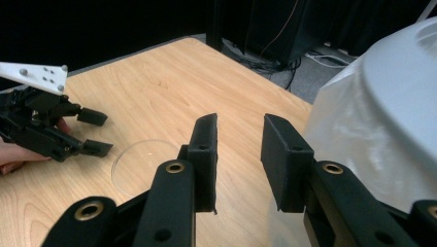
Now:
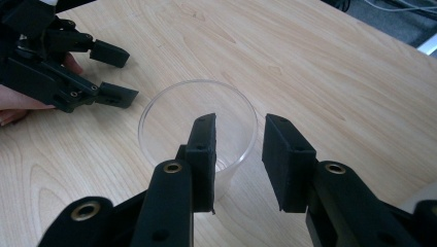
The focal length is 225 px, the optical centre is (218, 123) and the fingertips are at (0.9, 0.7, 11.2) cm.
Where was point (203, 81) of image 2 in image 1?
[163, 136]
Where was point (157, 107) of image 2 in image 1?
[127, 156]
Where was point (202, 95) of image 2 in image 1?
[162, 146]
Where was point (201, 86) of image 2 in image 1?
[161, 139]
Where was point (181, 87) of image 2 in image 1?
[146, 141]
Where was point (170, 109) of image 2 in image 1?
[137, 157]
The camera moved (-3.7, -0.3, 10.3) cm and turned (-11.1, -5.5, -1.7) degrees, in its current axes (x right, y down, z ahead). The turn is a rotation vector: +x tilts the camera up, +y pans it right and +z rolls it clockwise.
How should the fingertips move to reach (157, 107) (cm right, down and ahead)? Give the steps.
Match in image 1: (127, 156)
Lens distortion: small
Corrected for the turn = (127, 156) rotated by (11.1, 5.5, 1.7) degrees = (152, 109)
Disparity in x = 152 − 157 = -5 px, too small to triangulate
Depth by eye ≈ 14.6 cm
Right of the camera = (x − centre x) × depth / focal length = (157 − 218) × 14.6 / 225 = -4.0 cm
Down from the camera = (y − centre y) × depth / focal length = (107 − 123) × 14.6 / 225 = -1.0 cm
From the fingertips = (right, down, depth) − fingertips = (-4.0, -1.0, 14.6) − (0.9, 0.7, 11.2) = (-4.9, -1.7, 3.4) cm
Would the fingertips close on that exact spot? no
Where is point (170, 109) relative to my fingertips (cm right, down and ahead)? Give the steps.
Match in image 1: (137, 157)
Lens distortion: small
Corrected for the turn = (137, 157) rotated by (11.1, 5.5, 1.7) degrees = (161, 111)
Disparity in x = 161 − 170 = -9 px, too small to triangulate
Depth by eye ≈ 15.6 cm
Right of the camera = (x − centre x) × depth / focal length = (170 − 218) × 15.6 / 225 = -3.3 cm
Down from the camera = (y − centre y) × depth / focal length = (109 − 123) × 15.6 / 225 = -1.0 cm
From the fingertips = (right, down, depth) − fingertips = (-3.3, -1.0, 15.6) − (0.9, 0.7, 11.2) = (-4.2, -1.7, 4.4) cm
Would the fingertips close on that exact spot? no
